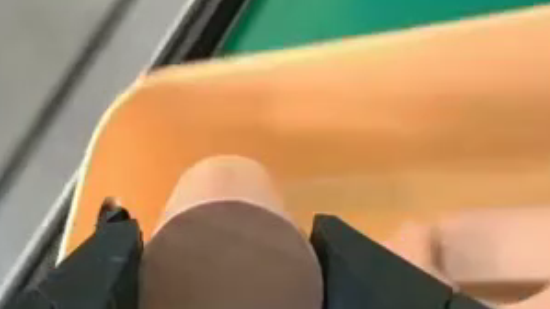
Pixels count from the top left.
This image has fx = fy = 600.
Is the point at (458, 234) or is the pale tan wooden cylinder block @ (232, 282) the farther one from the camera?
The point at (458, 234) is further.
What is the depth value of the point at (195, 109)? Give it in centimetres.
26 cm from the camera.
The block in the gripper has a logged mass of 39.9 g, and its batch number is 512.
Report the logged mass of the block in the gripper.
39.9 g
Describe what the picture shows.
A black gripper holds a pale tan, rounded block over an orange tray with other pale pieces in it, with a green surface and a grey area behind.
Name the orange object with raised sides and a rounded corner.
a tray or bin
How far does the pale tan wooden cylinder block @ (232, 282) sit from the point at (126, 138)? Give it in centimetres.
The distance is about 16 cm.
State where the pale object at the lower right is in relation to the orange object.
The pale object is in the orange tray.
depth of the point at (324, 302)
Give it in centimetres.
About 10 cm.
